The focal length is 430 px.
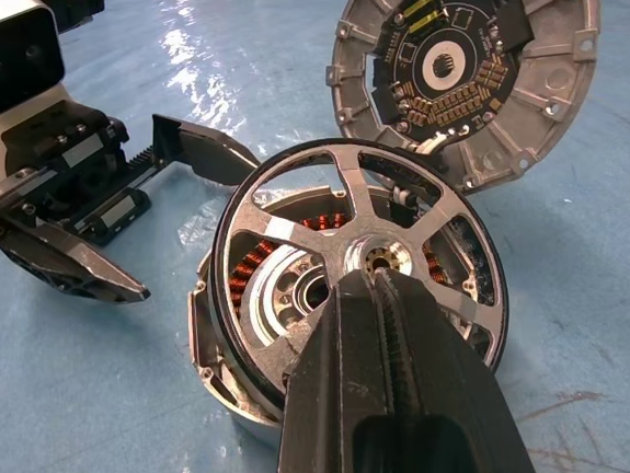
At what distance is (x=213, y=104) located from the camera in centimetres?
31.4

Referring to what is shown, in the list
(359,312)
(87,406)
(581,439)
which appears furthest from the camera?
(87,406)

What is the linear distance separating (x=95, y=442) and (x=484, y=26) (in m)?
0.194

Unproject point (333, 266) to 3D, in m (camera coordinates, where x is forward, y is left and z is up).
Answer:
(0.106, -0.005, -0.007)

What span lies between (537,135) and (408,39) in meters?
0.057

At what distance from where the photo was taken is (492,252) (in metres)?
0.118

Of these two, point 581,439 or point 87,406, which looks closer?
point 581,439

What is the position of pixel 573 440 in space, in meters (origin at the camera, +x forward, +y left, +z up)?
(0.130, -0.080, -0.063)

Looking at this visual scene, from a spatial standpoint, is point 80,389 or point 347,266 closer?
point 347,266

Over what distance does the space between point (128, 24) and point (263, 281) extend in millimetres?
484

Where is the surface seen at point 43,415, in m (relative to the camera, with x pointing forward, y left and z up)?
(0.168, 0.105, -0.069)

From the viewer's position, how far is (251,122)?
0.938 feet

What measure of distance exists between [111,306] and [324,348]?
0.520 feet

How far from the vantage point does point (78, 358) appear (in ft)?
0.597

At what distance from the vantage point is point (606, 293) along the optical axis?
0.522ft

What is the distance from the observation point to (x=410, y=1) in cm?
14.7

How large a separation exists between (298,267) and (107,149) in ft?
0.483

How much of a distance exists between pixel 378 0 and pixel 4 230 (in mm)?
170

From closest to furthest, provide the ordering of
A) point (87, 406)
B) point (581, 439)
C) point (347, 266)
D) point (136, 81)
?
point (347, 266) < point (581, 439) < point (87, 406) < point (136, 81)

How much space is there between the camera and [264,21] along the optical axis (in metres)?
0.412

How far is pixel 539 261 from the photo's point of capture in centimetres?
17.3

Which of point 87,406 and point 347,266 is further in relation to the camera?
point 87,406

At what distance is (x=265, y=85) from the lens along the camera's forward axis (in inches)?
12.55
